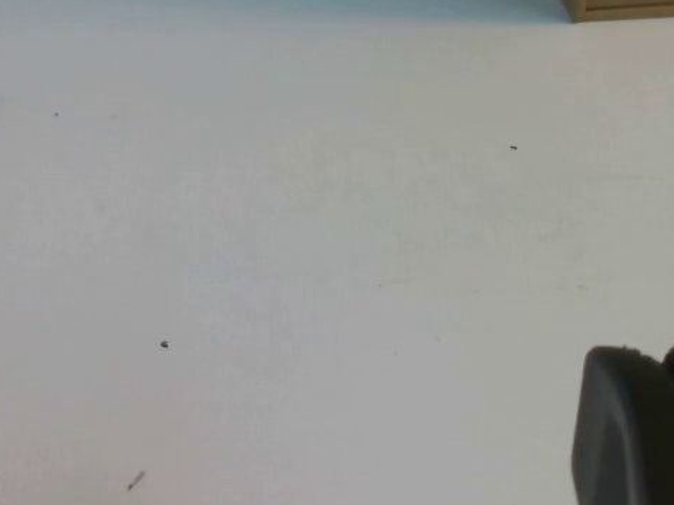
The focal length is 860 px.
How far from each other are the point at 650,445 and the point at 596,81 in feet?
1.14

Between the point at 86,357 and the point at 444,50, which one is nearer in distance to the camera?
the point at 86,357

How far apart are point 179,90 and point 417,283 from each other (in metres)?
0.18

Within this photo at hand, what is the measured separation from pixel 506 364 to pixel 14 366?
0.550 ft

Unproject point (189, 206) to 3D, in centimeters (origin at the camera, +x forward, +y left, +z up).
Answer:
(35.9, 6.1, 1.9)

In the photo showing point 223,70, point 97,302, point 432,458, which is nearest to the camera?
point 432,458

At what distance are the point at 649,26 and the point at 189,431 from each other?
1.038ft

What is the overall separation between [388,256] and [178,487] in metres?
0.12

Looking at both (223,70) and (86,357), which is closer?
(86,357)

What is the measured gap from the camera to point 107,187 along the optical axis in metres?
0.37

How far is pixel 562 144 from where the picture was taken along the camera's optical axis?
375 millimetres

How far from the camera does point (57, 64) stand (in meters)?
0.45

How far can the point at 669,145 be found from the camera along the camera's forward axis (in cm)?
37.0

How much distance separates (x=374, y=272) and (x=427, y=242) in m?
0.03

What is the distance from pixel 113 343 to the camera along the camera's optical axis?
0.30m

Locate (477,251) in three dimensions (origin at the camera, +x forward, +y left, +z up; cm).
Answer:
(32.9, -5.3, 0.1)

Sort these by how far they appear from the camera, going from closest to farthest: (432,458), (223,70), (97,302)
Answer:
(432,458) < (97,302) < (223,70)

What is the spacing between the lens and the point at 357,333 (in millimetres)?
302

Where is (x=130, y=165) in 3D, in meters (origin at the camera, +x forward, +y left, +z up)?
(0.383, 0.092, 0.039)

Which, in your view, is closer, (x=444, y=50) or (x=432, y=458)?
(x=432, y=458)

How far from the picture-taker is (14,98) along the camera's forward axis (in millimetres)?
430

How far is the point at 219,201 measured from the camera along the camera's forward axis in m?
0.36

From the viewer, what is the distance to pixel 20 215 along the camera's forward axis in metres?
0.36
